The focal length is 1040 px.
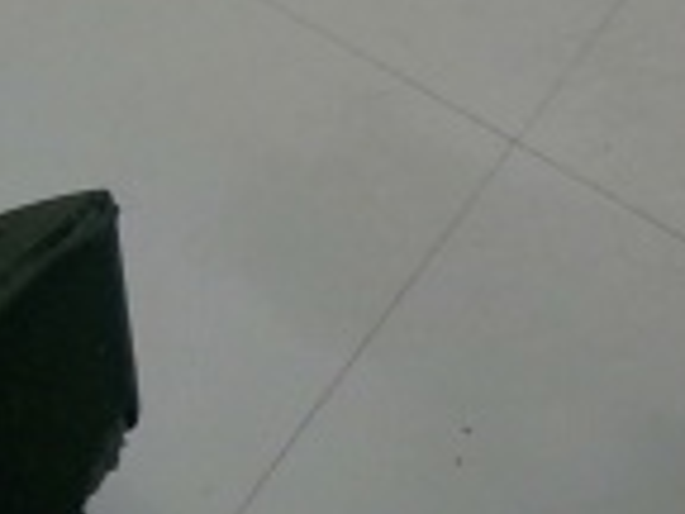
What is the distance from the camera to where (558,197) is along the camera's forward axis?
180 millimetres

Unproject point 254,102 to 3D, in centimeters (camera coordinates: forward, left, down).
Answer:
(20.6, 1.6, -3.0)

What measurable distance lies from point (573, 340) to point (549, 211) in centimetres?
2.4

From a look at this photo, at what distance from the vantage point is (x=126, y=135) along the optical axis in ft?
0.695

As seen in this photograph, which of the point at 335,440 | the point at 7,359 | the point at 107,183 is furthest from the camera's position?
the point at 107,183

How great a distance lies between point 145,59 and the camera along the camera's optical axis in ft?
0.712

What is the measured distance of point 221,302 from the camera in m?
0.193

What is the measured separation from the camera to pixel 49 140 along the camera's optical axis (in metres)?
0.217

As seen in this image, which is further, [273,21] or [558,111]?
[273,21]

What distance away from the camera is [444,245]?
183 mm

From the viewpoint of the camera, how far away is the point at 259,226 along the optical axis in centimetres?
19.6

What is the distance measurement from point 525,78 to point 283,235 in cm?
5.3

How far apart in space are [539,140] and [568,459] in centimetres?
5.7

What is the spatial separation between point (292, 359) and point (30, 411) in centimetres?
10.6

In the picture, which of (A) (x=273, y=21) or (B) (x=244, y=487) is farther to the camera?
(A) (x=273, y=21)

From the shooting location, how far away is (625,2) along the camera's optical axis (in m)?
0.189

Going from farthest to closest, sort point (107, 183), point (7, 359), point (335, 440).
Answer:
1. point (107, 183)
2. point (335, 440)
3. point (7, 359)

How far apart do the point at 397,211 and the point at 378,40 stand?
3.7 cm

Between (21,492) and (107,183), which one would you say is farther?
(107,183)

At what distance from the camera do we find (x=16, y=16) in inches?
9.09

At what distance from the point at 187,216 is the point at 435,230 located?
0.048 metres

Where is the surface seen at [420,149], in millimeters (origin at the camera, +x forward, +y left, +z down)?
(191, -15, -20)

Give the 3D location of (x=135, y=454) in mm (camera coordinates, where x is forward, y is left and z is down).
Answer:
(187, 34, 33)
